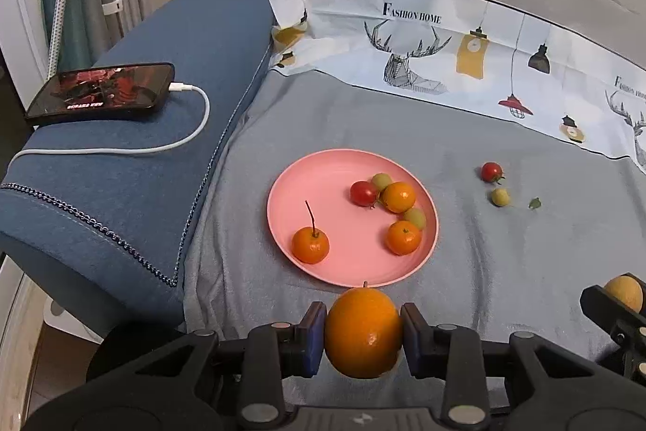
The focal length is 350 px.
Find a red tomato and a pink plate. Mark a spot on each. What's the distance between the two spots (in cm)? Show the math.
Red tomato: pixel (491, 171), depth ≈ 49.6 cm
Pink plate: pixel (304, 183), depth ≈ 43.1 cm
Difference in the image plane ≈ 26.4 cm
Depth difference = 49.6 − 43.1 = 6.5 cm
Total distance = √(difference in the image plane² + depth difference²) = √(26.4² + 6.5²) = 27.2 cm
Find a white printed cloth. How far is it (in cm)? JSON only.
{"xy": [517, 64], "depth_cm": 67.6}
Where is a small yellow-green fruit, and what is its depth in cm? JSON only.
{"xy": [500, 197], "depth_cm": 47.0}
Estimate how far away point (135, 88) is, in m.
0.259
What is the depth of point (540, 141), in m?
0.594
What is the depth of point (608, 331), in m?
0.149
